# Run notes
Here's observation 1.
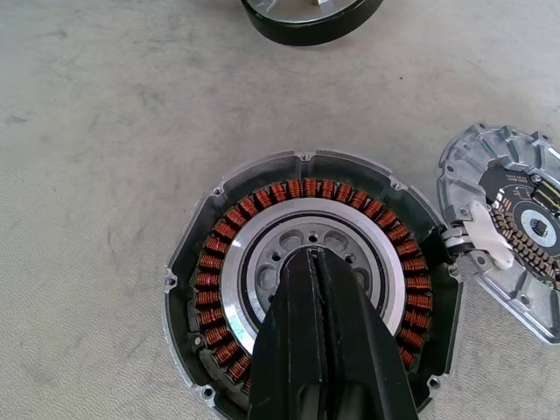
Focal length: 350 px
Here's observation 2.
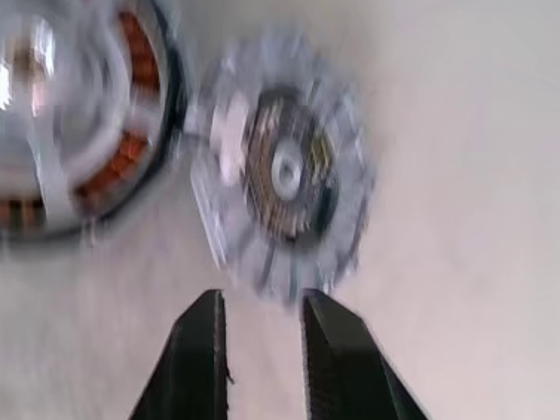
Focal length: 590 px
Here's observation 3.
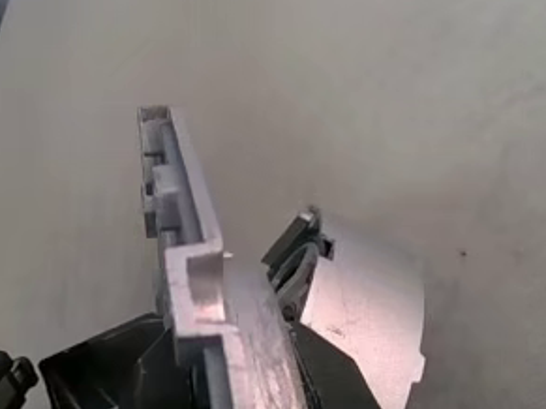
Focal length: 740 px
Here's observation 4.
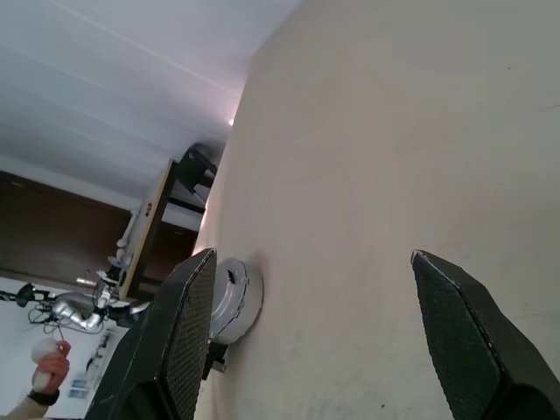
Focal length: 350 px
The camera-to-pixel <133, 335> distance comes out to 6.9 cm.
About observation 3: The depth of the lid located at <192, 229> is 8.9 cm.
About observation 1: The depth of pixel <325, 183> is 12.0 cm.
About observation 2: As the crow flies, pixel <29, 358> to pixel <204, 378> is 8.1 cm.
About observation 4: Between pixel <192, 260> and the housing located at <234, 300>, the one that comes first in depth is pixel <192, 260>.
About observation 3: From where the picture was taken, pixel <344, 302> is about 11.1 cm away.
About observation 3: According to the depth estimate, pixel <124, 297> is 29.5 cm from the camera.
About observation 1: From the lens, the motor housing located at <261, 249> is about 11.0 cm away.
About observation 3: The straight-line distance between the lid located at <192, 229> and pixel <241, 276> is 1.0 cm.
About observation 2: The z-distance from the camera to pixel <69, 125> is 13.0 cm.
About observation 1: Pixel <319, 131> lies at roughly 15.7 cm from the camera.
